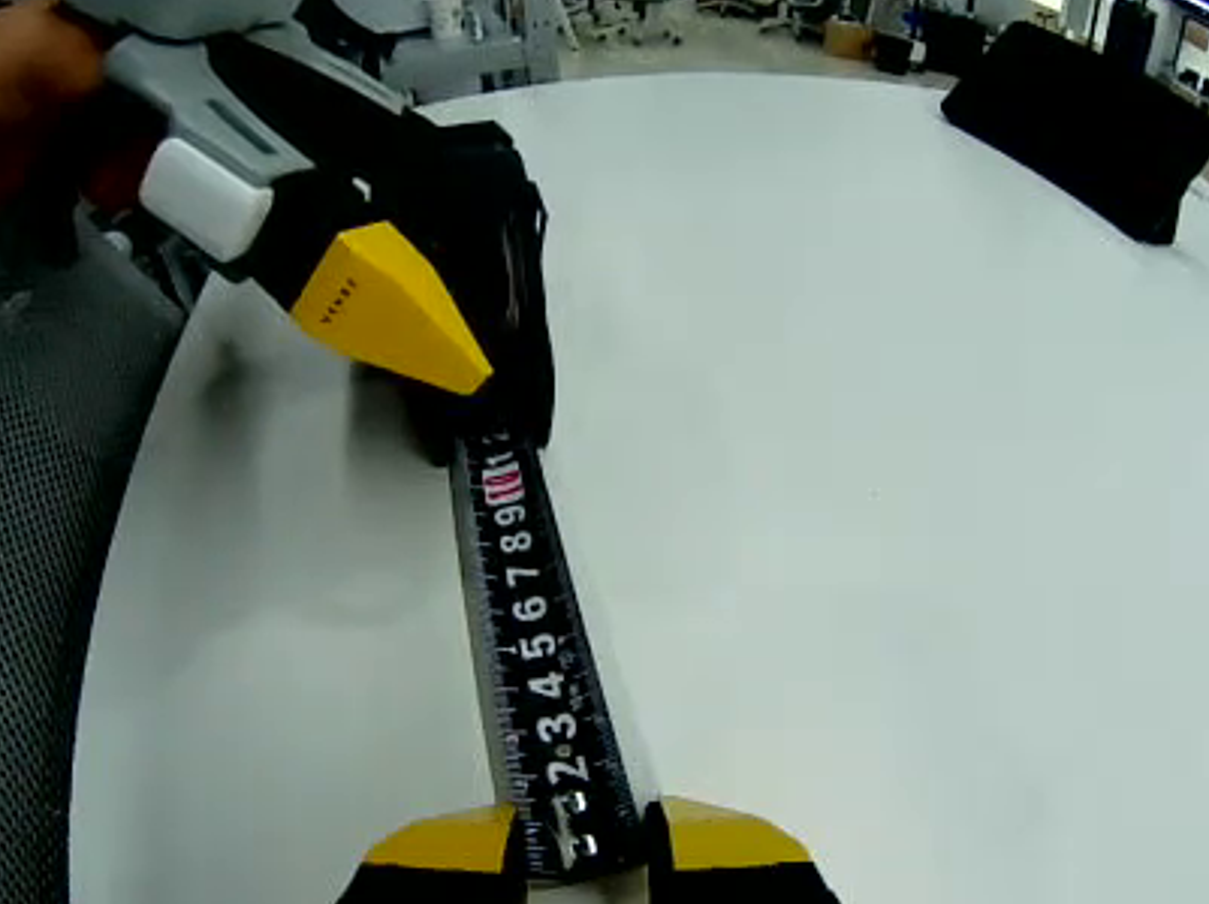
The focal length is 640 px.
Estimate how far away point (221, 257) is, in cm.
12.8
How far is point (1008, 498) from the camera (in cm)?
16.8
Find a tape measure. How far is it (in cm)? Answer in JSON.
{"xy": [547, 715], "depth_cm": 12.8}
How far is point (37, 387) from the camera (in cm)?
18.6
